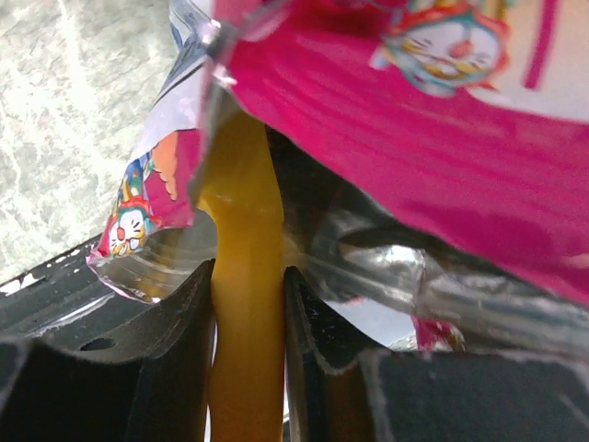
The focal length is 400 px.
Report the depth value at the spot at pixel (450, 173). In mm, please. 102
Report the depth value at the yellow scoop seen at (246, 213). In mm, please. 131
Report the depth value at the spot at pixel (213, 217). In mm, please. 129
